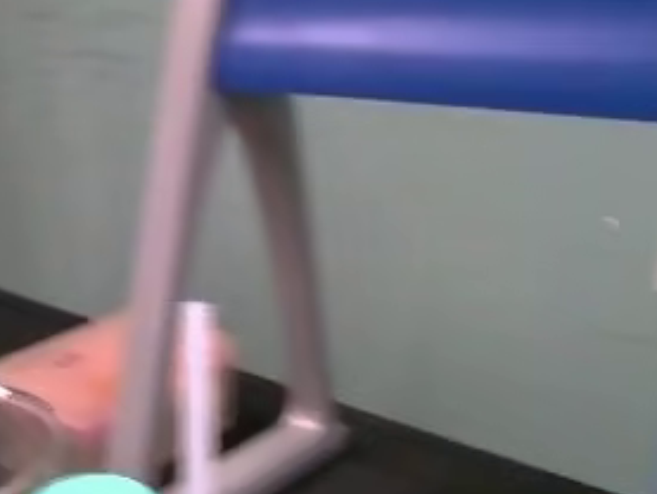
Order the spot at [432, 233] and the spot at [77, 381] by distance to the camera: which is closest?
spot at [77, 381]
which one is more distant the spot at [93, 65] or the spot at [480, 122]
spot at [93, 65]
Roughly how much farther back than the spot at [404, 262] is the spot at [96, 24] (cm)? No need to be exact. Just the number.
16
Need depth of the spot at [356, 271] from the camera. (Unit: cm) No need to be exact. Just the number.
88
